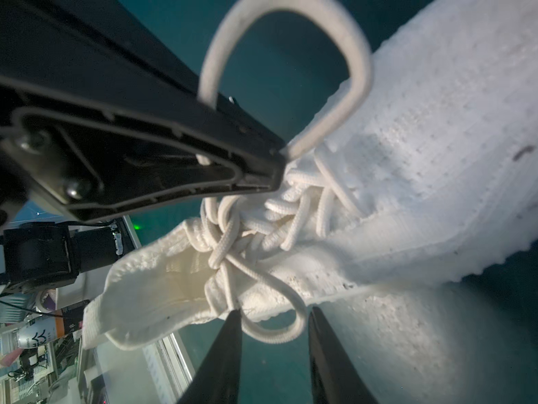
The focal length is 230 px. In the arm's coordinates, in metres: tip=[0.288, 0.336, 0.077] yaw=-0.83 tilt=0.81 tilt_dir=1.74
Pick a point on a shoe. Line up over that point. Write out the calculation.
Shoe: pixel (454, 169)
Going straight down, the gripper lands at: (285, 308)
Error right in the image ≈ 0.057 m
Error up in the image ≈ 0.058 m
Image right, in the arm's axes = (cos(yaw), sin(yaw)) = (cos(-0.83), sin(-0.83)) = (0.675, -0.738)
Image up, in the arm's axes = (-sin(yaw), cos(yaw)) = (0.738, 0.675)
Move = error right × image right + error up × image up = 0.057 × (0.675, -0.738) + 0.058 × (0.738, 0.675) = (0.081, -0.003) m
New position = tip + move = (0.288, 0.336) + (0.081, -0.003) = (0.369, 0.333) m
Distance to move = √(0.081² + (-0.003)²) = 0.081 m
Lined up to begin with (within 0.02 m)? 0.081 ≥ 0.02, so no
